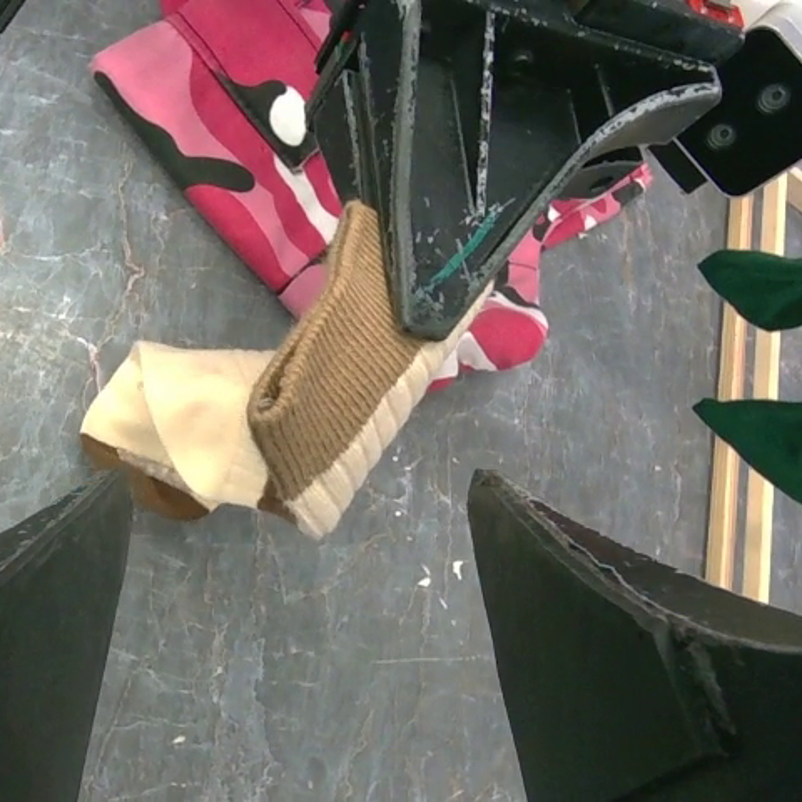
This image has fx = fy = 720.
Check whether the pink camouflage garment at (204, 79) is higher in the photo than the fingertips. yes
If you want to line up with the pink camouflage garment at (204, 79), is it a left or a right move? left
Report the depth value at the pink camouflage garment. 14.5 inches
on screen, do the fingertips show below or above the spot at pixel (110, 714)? above
